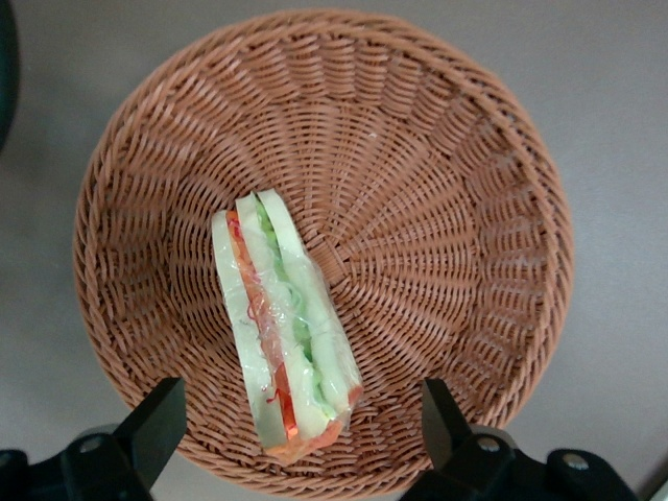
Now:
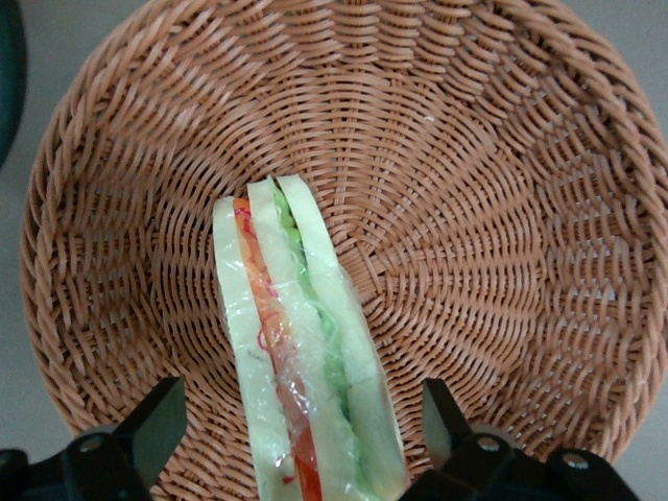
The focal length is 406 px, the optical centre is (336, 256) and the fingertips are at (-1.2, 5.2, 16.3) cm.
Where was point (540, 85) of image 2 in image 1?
[449, 105]
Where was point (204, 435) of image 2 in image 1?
[221, 398]
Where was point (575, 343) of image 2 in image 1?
[503, 302]
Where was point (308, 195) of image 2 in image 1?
[281, 205]
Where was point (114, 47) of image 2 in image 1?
[128, 109]
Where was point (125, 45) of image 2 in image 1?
[136, 107]
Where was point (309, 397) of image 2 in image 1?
[282, 348]
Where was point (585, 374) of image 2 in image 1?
[510, 325]
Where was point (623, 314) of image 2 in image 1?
[531, 276]
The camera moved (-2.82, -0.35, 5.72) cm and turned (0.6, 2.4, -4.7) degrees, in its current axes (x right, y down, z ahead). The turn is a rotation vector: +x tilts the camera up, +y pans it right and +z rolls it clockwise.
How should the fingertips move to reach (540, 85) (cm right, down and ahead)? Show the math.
In image 1: (449, 105)
Lens distortion: small
With the camera's turn undone = (449, 105) rotated by (-0.6, -2.4, 4.7) degrees = (442, 120)
Shift in x = 442 - 540 = -98 px
Pixels from centre = 442 - 336 = 106 px
Depth = (focal length * move right - pixels from centre * move ahead) / shift = (406 * (-2.82) - 106 * 5.72) / (-98) = (-1144.92 - 606.32) / (-98) = -1751.24 / (-98) = 17.9 cm
Right of the camera = (x - centre x) * depth / focal length = (540 - 336) * 17.9 / 406 = 9.0 cm
Down from the camera = (y - centre y) * depth / focal length = (85 - 256) * 17.9 / 406 = -7.5 cm
From the fingertips = (right, down, depth) - fingertips = (9.0, -7.5, 17.9) - (-1.2, 5.2, 16.3) = (10.2, -12.7, 1.6) cm
Between the fingers? no
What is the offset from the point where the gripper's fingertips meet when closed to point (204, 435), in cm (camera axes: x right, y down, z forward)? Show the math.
In image 1: (221, 398)
Lens distortion: small
With the camera's turn undone = (221, 398) rotated by (-0.6, -2.4, 4.7) degrees = (190, 394)
Shift in y = 394 - 435 = -41 px
Pixels from centre = 394 - 256 = 138 px
Depth = (focal length * move down - pixels from centre * move ahead) / shift = (406 * (-0.35) - 138 * 5.72) / (-41) = (-142.1 - 789.36) / (-41) = -931.46 / (-41) = 22.7 cm
Right of the camera ≈ -7.5 cm
Down from the camera ≈ 10.1 cm
From the fingertips = (right, down, depth) - fingertips = (-7.5, 10.1, 22.7) - (-1.2, 5.2, 16.3) = (-6.3, 4.9, 6.4) cm
Between the fingers? no
